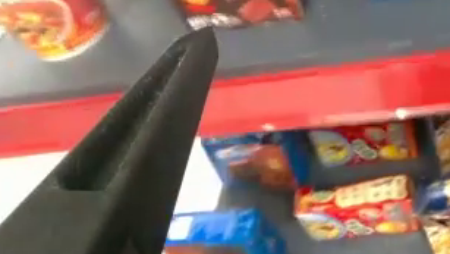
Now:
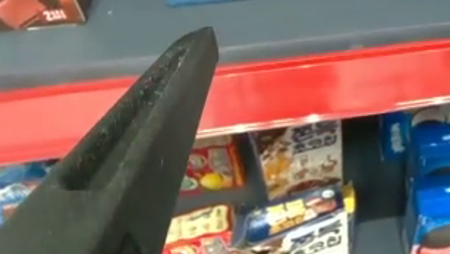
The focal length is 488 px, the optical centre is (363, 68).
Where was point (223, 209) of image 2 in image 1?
[402, 179]
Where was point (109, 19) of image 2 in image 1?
[321, 15]
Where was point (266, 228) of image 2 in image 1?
[444, 199]
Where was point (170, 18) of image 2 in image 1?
[371, 12]
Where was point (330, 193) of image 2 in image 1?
out of view
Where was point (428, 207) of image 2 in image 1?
out of view
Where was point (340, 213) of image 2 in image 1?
out of view
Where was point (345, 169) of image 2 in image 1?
out of view
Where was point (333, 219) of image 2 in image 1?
out of view
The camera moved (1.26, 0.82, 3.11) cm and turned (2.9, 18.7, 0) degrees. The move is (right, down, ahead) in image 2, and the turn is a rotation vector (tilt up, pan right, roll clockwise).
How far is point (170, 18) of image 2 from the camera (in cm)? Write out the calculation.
Match in image 1: (371, 12)
Lens distortion: small
Corrected for the turn = (371, 12) rotated by (-2.9, -18.7, 0) degrees = (207, 35)
Parallax in x = 207 - 170 = 37 px
Pixels from centre = 207 - 363 = -156 px
Depth = (focal length * move right - pixels from centre * move ahead) / parallax = (488 * 1.26 - (-156) * 3.11) / 37 = (614.88 - (-485.16)) / 37 = 1100.04 / 37 = 29.7 cm
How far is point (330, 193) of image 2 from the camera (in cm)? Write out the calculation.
Match in image 1: out of view, so can't triangulate
Depth by eye ≈ 49.5 cm
